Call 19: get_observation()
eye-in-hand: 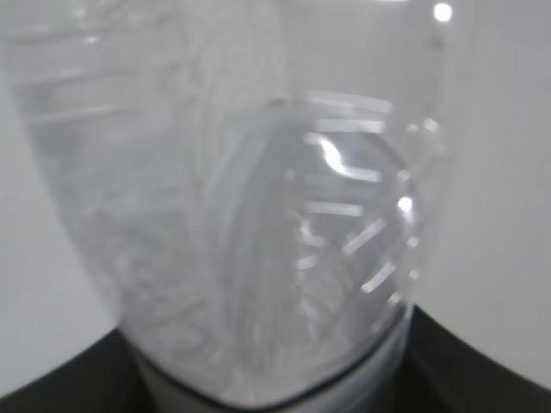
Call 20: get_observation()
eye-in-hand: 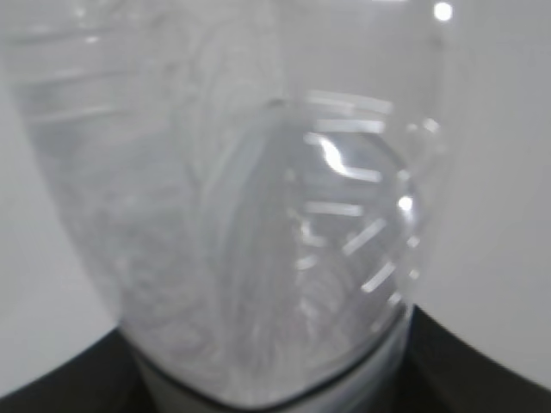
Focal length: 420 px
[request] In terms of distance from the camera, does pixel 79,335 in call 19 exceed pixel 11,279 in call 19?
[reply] yep
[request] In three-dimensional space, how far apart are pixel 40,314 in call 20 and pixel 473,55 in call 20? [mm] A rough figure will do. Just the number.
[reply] 410
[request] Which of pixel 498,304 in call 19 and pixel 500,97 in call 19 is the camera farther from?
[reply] pixel 500,97 in call 19
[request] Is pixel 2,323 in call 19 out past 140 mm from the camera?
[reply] yep
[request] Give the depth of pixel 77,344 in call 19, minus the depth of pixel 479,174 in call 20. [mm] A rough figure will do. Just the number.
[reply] 58
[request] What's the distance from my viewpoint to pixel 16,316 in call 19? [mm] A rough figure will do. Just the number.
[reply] 304
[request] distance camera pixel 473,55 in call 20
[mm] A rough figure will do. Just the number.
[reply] 364
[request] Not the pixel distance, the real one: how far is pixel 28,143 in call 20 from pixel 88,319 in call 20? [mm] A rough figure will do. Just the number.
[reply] 164
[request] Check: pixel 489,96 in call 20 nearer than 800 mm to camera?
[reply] yep
